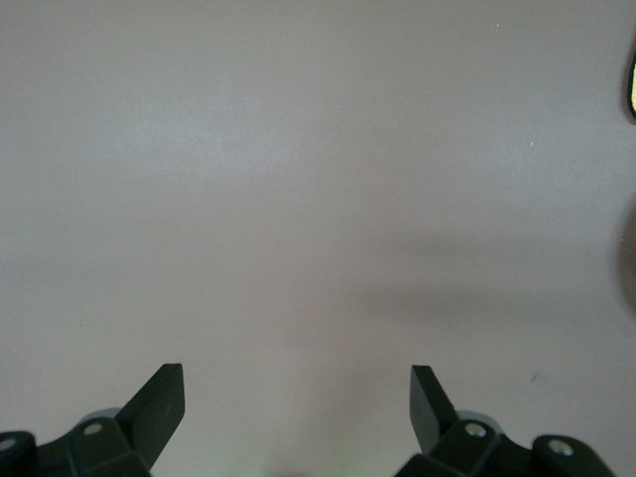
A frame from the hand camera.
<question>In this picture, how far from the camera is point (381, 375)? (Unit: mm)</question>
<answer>642</answer>
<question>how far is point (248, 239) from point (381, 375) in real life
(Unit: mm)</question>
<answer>313</answer>
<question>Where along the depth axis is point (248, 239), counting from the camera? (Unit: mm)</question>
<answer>615</answer>
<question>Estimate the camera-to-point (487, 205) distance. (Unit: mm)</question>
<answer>596</answer>
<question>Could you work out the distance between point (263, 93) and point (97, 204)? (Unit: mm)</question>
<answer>319</answer>
